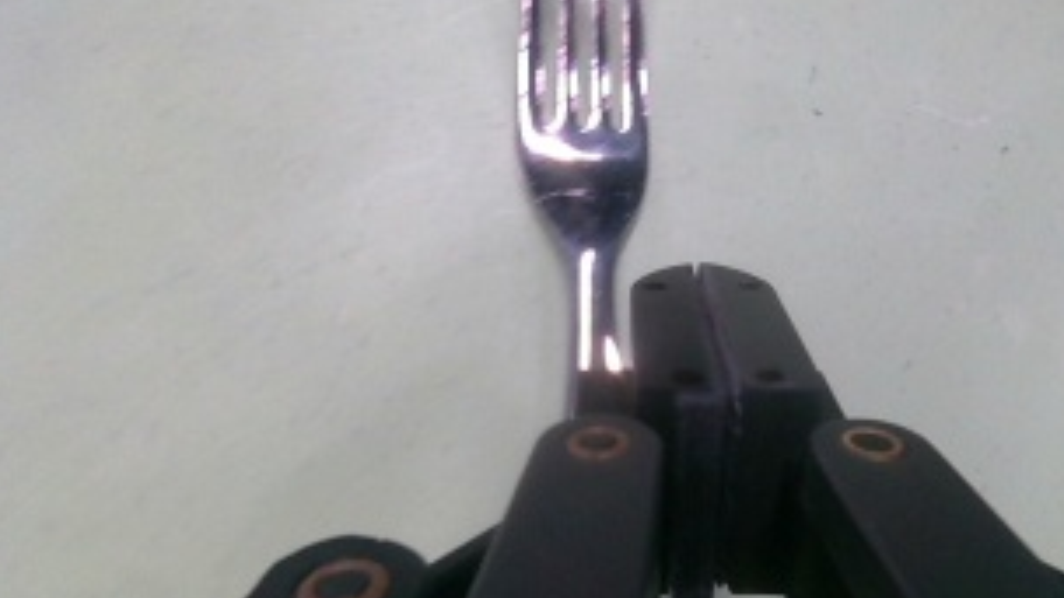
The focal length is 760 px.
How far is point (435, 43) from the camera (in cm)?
13.8
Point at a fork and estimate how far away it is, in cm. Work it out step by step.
Pixel: (582, 103)
Edges: (533, 199), (638, 199)
Apparent span = 638 - 533 = 105 px
True span ~ 1.9 cm
Distance from the camera = focal length * true span / apparent span = 760 * 1.9 / 105 = 13.8 cm
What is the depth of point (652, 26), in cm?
14.8
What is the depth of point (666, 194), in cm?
14.2
